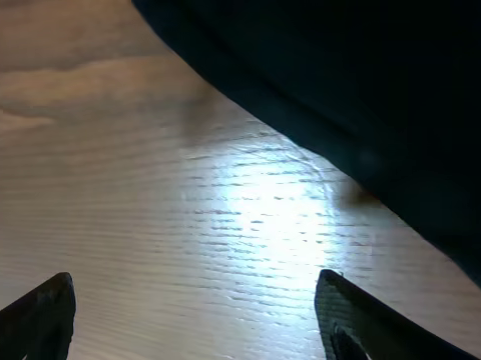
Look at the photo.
To line the gripper up with the black cloth at <377, 78> in its own frame, it must move 59 mm up.
The lateral shift required before the jaws line up with the black cloth at <377, 78> is 50 mm right.
The remaining forward travel before the fingers are even with the black cloth at <377, 78> is 20 mm.
